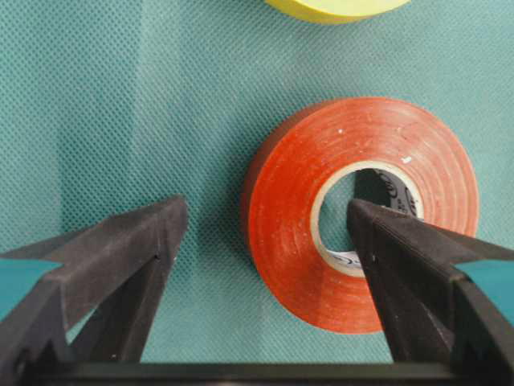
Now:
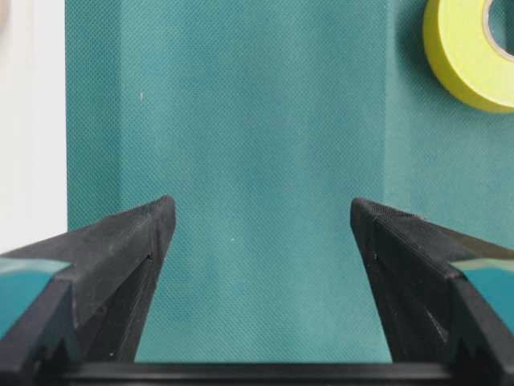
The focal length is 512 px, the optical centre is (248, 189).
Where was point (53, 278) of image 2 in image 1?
on the gripper
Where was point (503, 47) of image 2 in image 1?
out of view
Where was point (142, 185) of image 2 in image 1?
out of view
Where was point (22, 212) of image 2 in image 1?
out of view
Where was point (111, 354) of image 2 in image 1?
on the gripper
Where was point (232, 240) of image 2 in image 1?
out of view
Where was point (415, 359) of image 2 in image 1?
on the gripper
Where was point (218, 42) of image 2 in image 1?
out of view
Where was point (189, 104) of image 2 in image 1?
out of view
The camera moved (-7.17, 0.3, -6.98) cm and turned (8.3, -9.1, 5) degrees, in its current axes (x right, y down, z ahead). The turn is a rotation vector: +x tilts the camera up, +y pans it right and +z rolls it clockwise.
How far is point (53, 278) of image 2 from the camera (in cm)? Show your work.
Same point in image 1: it moves with the camera, so can't triangulate
Depth by eye ≈ 9.4 cm
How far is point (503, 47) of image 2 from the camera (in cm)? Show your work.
Same point in image 1: out of view, so can't triangulate
Depth by eye ≈ 23.4 cm
